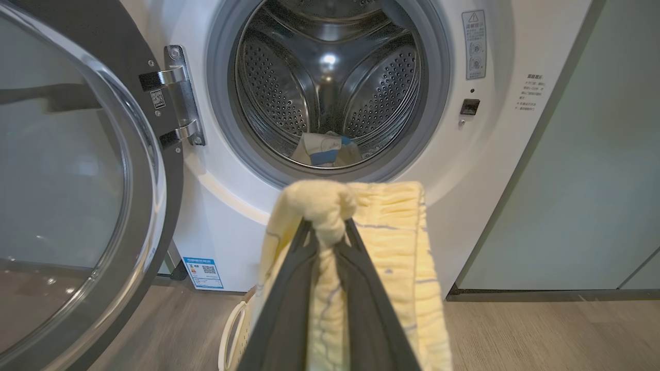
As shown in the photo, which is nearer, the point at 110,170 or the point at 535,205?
the point at 110,170

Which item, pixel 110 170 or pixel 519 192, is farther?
pixel 519 192

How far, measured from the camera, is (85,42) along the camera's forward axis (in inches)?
8.16

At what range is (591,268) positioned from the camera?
520 millimetres

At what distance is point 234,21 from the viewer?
30.0 centimetres

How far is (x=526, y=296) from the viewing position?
2.050 feet

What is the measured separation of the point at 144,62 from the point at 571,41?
0.502m

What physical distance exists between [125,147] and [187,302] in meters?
0.490

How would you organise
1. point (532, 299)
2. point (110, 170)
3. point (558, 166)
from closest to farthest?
point (110, 170), point (558, 166), point (532, 299)

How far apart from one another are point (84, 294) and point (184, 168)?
0.682ft

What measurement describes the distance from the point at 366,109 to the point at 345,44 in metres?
0.105

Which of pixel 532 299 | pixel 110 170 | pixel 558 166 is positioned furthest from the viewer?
pixel 532 299

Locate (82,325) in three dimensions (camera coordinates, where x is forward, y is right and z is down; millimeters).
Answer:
(212, -222, 131)

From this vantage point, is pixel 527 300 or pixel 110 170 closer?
pixel 110 170

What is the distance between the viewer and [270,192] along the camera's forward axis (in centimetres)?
44.7

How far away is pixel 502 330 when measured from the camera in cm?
56.6

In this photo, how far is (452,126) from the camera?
1.211 ft

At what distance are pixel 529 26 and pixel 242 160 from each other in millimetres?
425

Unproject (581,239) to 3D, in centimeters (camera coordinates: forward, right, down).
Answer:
(46.8, 49.3, 11.5)

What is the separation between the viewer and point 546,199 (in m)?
0.415

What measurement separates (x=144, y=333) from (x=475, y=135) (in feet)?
2.507

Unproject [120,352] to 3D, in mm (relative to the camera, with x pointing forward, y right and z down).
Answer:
(495, -434, 359)

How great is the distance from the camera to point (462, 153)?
1.272 ft
